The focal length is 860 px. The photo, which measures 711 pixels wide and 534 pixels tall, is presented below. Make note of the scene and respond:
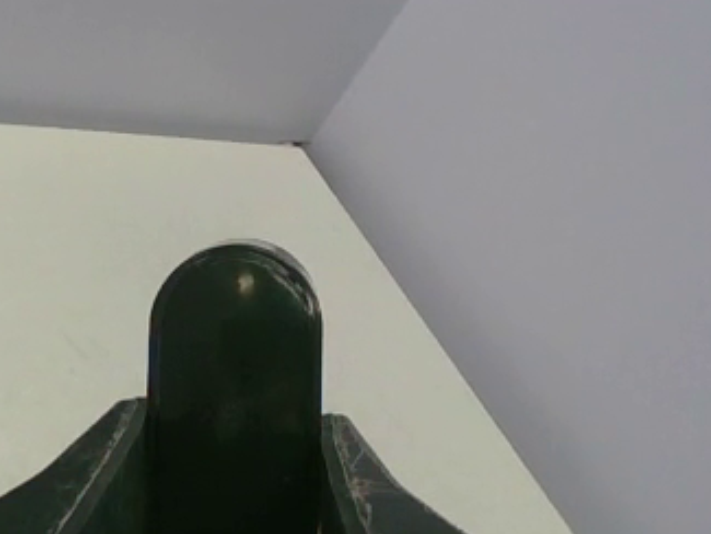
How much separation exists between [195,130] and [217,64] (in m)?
0.087

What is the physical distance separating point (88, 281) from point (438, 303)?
0.408 meters

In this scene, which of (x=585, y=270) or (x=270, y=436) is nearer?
(x=270, y=436)

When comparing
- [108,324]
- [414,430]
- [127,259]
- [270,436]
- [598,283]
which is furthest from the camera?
[598,283]

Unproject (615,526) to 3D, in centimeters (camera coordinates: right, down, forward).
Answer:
(24.4, 24.5, 82.2)

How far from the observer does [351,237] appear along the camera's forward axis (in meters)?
0.950

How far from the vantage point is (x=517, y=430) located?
885 millimetres

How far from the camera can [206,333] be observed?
0.428 feet

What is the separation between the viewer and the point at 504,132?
2.912 feet

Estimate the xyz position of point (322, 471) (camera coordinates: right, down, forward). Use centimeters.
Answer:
(-0.5, 3.0, 12.6)

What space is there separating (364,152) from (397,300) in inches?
7.63

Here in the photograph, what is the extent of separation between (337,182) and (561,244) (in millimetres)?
292

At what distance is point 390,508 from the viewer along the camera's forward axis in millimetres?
99

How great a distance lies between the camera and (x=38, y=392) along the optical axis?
565mm

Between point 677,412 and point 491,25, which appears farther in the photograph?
point 491,25

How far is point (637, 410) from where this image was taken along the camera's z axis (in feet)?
2.645

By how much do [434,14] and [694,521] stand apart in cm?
55.9

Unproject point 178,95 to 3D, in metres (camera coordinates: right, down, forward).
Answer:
(-0.180, -0.173, 0.870)

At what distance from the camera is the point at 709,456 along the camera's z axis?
0.767m

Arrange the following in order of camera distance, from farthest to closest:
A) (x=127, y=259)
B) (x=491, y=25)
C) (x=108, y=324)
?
(x=491, y=25)
(x=127, y=259)
(x=108, y=324)

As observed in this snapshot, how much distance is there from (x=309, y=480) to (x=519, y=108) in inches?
31.01

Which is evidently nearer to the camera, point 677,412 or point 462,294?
point 677,412

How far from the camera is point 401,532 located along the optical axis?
0.091 metres
